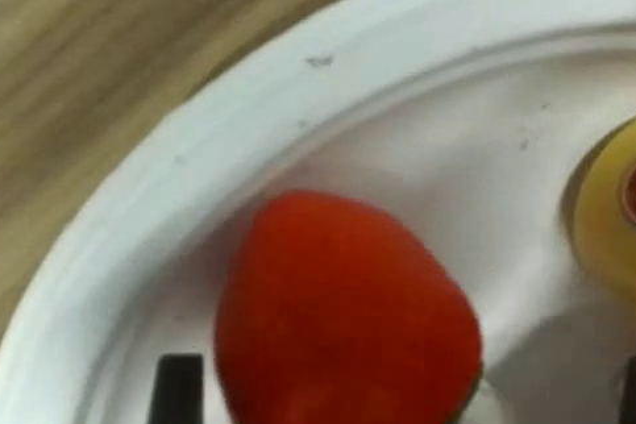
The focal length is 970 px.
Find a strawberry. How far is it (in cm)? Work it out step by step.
Pixel: (348, 331)
Edges: (220, 301), (473, 385)
Span in pixels = √((473 - 220)² + (385 - 301)²) = 267 px
Real span ≈ 4.1 cm
Depth = focal length × real span / span in pixels = 970 × 4.1 / 267 = 14.9 cm
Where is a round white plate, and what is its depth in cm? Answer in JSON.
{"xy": [429, 103], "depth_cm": 16.6}
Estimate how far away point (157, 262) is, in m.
0.16
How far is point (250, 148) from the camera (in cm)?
14.8
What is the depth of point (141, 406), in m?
0.19
